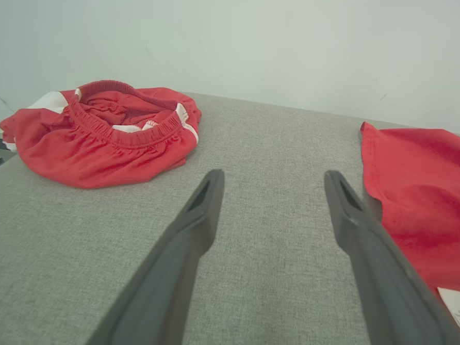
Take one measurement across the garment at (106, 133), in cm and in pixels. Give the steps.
True span ≈ 23.5 cm
Edge pixels: (7, 146), (198, 121)
Span in the image = √((198 − 7)² + (146 − 121)²) = 193 px
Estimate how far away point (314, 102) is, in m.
0.627
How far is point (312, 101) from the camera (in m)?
0.627
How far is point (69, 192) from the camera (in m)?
0.229
